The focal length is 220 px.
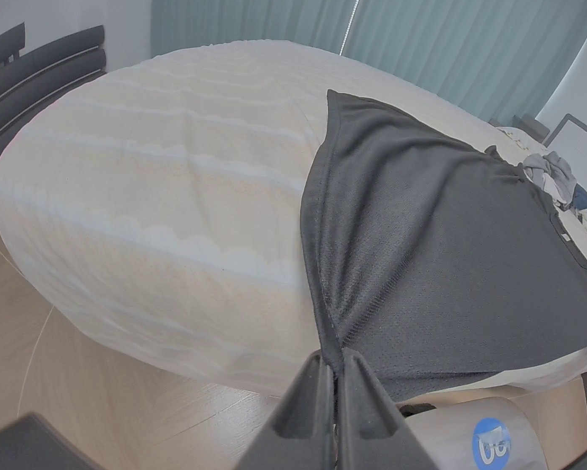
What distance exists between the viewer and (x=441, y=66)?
3.598 ft

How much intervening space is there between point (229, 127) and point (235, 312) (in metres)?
0.184

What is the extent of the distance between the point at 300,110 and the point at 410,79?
1.609 m

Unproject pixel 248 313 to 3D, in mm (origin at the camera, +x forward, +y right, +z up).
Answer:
(133, -29, -49)

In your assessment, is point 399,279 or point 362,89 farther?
point 362,89

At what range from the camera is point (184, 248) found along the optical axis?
135 millimetres

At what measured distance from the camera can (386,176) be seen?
18.1cm

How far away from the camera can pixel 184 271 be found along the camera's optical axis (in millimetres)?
132

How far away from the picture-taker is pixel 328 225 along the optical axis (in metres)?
0.138

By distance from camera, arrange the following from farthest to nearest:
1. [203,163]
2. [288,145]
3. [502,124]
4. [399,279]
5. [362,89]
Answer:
[502,124] → [362,89] → [288,145] → [203,163] → [399,279]

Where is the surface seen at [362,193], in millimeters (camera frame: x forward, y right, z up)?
(159, 52, 32)

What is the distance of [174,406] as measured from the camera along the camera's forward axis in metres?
0.369

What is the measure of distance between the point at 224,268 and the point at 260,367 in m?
0.095

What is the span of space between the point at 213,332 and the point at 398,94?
754 millimetres

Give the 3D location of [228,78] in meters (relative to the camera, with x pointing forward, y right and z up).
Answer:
(0.333, -0.121, 0.268)

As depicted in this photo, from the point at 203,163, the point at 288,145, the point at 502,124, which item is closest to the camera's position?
the point at 203,163

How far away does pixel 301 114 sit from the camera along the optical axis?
258 mm

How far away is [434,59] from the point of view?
1.081 metres

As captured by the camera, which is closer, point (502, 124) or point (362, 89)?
point (362, 89)

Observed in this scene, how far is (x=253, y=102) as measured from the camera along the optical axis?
273mm

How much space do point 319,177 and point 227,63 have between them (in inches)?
17.39

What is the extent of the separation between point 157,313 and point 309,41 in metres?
1.822

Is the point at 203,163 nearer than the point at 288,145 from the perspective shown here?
Yes
